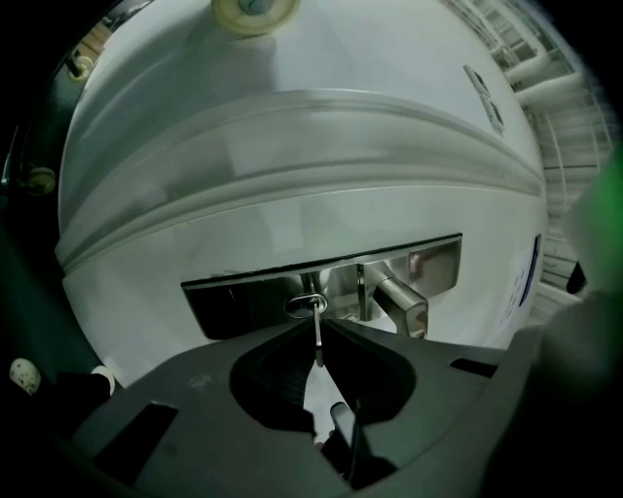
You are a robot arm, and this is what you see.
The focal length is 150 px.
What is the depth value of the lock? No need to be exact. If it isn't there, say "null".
12 centimeters
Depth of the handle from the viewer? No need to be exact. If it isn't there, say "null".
9 centimeters
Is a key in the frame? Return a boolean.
True
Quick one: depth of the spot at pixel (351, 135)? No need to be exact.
11 centimeters
